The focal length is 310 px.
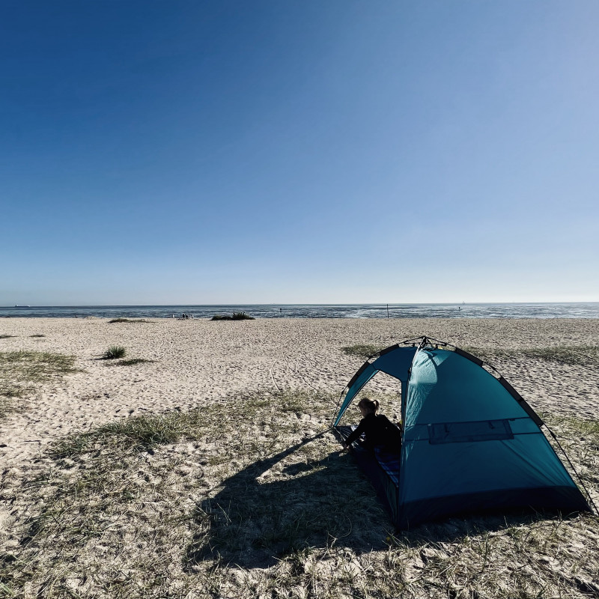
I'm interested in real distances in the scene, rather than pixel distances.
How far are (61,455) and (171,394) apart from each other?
12.9 ft

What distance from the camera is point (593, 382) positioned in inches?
423

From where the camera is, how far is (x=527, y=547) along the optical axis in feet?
11.8

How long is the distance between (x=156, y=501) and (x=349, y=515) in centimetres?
277

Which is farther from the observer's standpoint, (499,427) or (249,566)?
(499,427)

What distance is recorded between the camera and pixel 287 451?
608 centimetres

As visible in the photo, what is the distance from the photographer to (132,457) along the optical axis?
5.75m

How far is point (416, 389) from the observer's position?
184 inches

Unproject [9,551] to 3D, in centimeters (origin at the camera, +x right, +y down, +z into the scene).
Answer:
(-335, 291, 358)

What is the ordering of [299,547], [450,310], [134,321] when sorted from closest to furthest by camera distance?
1. [299,547]
2. [134,321]
3. [450,310]

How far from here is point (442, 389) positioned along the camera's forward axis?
466cm

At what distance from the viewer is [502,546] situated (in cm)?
364

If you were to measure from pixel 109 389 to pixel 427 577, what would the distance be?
10.3 m

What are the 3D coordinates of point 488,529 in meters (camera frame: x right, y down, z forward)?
(2.39, 2.92, 3.93)

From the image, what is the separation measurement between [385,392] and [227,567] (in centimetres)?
757

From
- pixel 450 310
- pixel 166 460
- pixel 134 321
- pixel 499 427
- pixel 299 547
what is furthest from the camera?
pixel 450 310

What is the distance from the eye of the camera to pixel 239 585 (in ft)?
10.5

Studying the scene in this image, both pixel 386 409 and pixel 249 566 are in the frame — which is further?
pixel 386 409

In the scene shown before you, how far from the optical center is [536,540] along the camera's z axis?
12.1ft

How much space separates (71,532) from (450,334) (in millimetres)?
25585

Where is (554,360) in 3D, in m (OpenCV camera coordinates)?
(11.63, 2.78, 14.16)

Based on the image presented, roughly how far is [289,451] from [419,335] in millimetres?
20787

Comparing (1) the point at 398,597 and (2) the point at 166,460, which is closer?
(1) the point at 398,597
